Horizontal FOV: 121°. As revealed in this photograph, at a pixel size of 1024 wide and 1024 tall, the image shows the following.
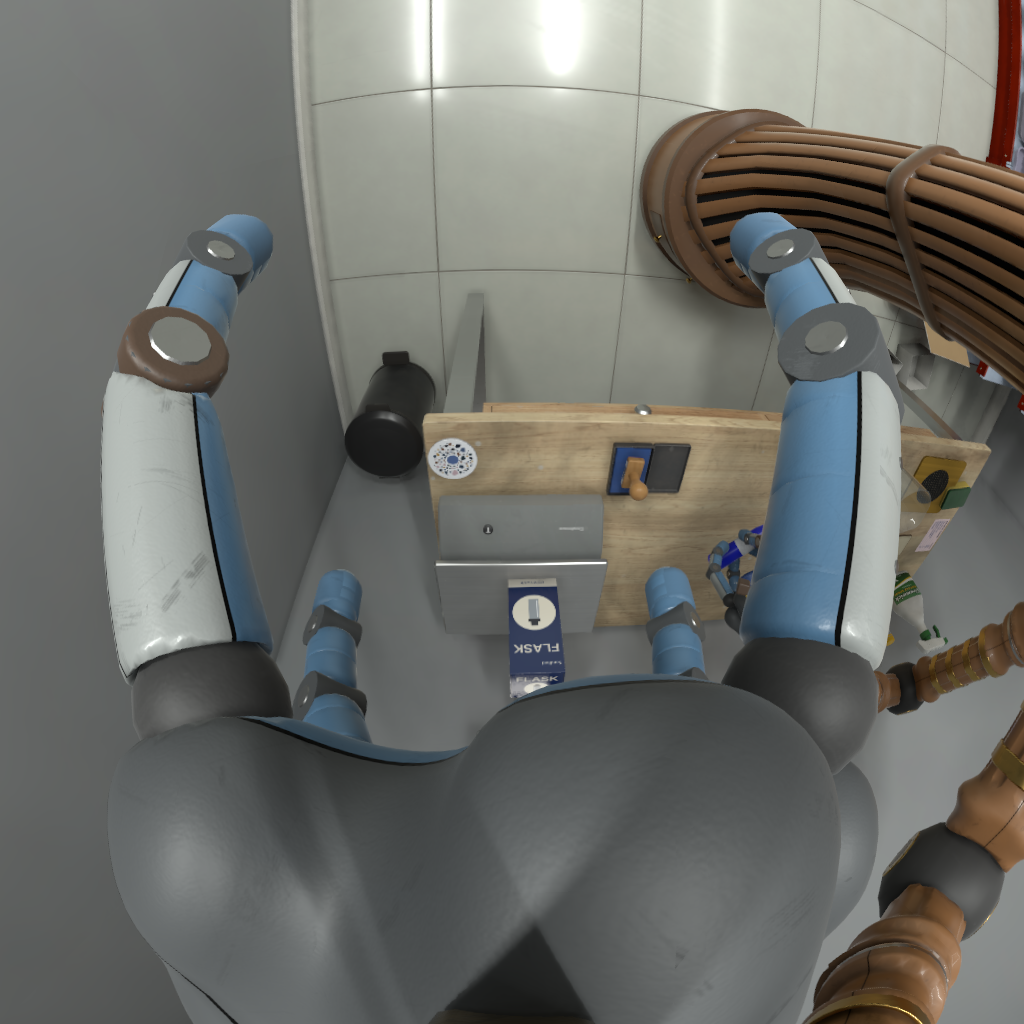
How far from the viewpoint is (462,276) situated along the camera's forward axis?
4.673ft

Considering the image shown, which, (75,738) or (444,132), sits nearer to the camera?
(75,738)

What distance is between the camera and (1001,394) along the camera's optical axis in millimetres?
1544

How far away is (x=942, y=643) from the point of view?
92.1 cm

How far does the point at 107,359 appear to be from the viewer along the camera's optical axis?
514 mm

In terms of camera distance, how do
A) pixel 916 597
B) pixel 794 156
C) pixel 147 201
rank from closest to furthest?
pixel 147 201, pixel 794 156, pixel 916 597

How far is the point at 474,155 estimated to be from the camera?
115.9cm

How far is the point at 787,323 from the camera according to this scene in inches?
3.26

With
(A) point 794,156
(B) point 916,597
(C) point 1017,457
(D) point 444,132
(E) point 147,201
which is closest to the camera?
(E) point 147,201

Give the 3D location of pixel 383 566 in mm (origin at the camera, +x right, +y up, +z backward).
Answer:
(-367, -156, -1348)

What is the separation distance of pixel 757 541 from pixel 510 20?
58.69 inches

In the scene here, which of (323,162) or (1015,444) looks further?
(1015,444)

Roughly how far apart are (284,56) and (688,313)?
1514mm

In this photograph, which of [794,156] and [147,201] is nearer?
[147,201]

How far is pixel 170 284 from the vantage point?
0.251ft

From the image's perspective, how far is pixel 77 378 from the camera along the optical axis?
457 millimetres

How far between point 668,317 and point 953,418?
5.778ft

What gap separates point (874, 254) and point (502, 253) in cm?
107.1

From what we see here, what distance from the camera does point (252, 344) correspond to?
0.974 meters

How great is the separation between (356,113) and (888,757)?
2285 mm

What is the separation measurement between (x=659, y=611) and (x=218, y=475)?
7.20 inches

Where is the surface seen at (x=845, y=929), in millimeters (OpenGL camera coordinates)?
(698, -873, -567)

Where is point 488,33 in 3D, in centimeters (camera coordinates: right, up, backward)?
(-6.6, 134.7, -89.0)
